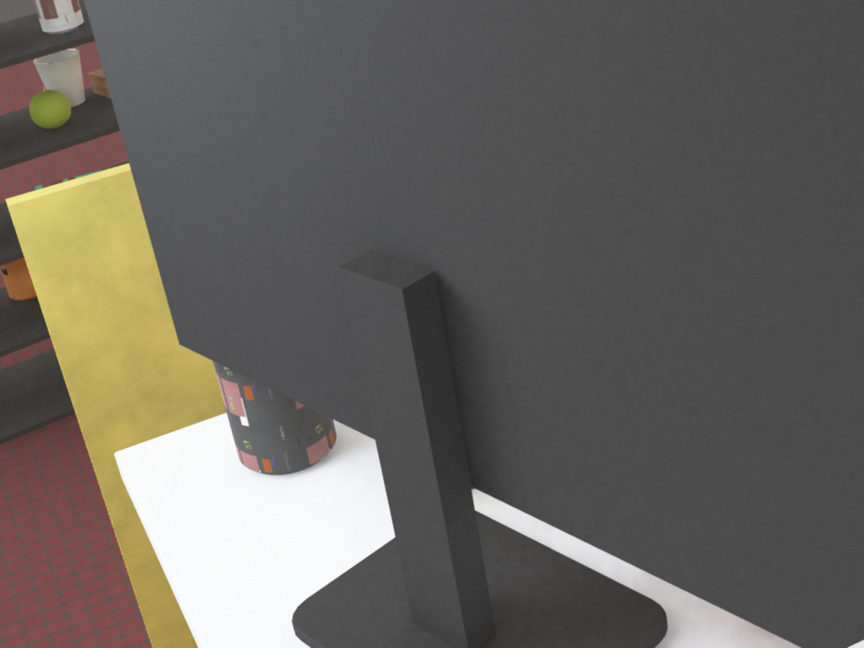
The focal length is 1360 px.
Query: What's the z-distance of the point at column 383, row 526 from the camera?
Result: 1035 mm.
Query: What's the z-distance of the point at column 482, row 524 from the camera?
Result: 1002 mm.
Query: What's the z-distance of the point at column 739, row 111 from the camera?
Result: 561 mm.
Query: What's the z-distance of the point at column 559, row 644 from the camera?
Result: 879 mm.
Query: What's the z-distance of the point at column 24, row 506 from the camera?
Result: 2422 mm.
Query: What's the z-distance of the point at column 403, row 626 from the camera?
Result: 917 mm.
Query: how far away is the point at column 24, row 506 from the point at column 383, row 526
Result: 1558 mm.
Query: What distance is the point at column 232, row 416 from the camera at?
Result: 1102 mm.
